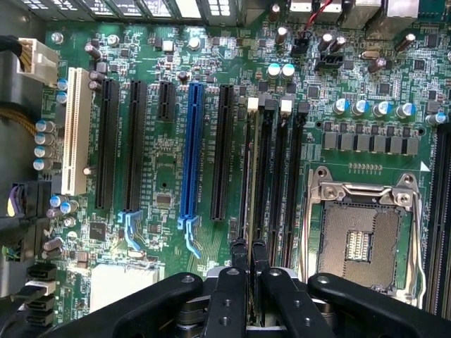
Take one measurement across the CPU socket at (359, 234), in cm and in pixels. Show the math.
Physical span ≈ 7.7 cm
Opposite edges: (302, 230), (419, 239)
Apparent span = √((419 − 302)² + (239 − 230)²) = 117 px
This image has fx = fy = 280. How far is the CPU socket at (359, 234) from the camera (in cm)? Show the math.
Depth = focal length × physical span / apparent span = 280 × 7.7 / 117 = 18.4 cm
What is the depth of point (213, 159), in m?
0.191
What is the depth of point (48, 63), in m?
0.186
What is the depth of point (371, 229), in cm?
18.2
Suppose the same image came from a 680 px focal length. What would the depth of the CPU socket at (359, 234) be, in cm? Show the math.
Depth = focal length × physical span / apparent span = 680 × 7.7 / 117 = 44.8 cm
